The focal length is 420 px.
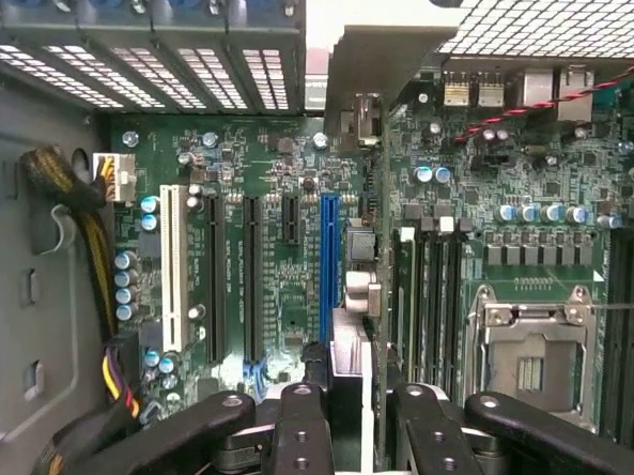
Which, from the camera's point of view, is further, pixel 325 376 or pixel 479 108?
pixel 479 108

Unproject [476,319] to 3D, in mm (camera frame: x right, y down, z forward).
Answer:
(88, 45, 231)

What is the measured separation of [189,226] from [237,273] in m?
0.035

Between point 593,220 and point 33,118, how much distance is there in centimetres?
27.8

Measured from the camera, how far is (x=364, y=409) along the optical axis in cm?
11.7

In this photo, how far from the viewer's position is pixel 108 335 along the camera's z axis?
223 mm

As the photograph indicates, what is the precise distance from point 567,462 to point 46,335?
0.192 m

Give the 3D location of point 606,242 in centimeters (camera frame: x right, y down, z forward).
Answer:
(16.3, 0.3, 23.1)

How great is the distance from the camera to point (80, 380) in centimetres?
20.5

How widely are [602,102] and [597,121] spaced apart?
0.41 inches

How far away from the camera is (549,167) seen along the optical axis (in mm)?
226

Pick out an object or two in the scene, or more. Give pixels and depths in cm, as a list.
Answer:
- CPU socket (528,349): 23.1 cm
- gpu (349,373): 11.8 cm

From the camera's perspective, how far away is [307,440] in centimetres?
8.4

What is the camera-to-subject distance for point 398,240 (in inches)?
8.79

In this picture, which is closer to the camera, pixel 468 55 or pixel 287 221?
pixel 468 55

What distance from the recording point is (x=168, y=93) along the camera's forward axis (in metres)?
0.182

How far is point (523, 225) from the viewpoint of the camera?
0.229 meters
